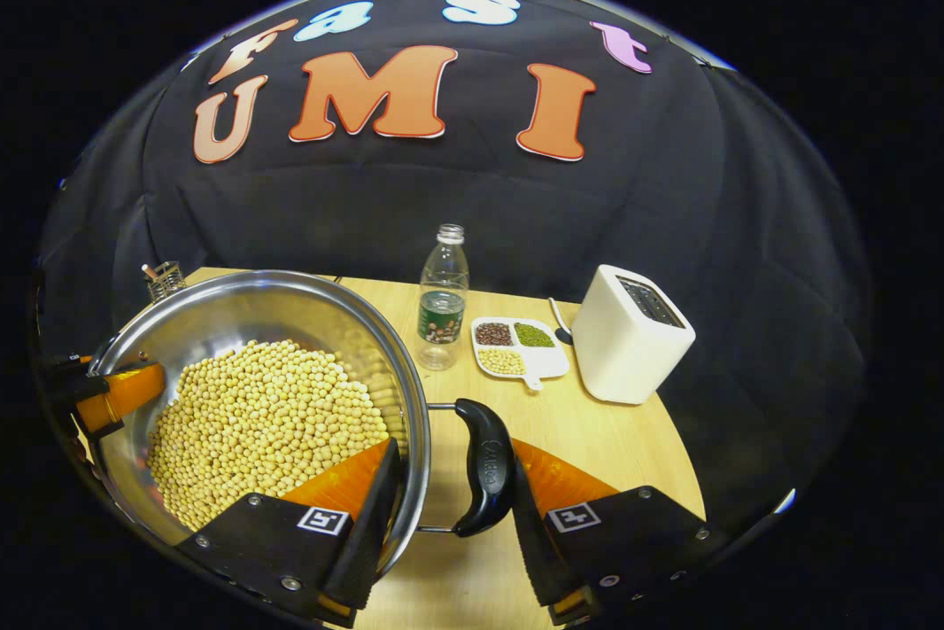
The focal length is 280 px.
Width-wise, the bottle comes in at 5.6 centimeters.
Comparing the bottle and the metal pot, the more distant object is the bottle.
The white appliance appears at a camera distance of 30.0 centimeters.
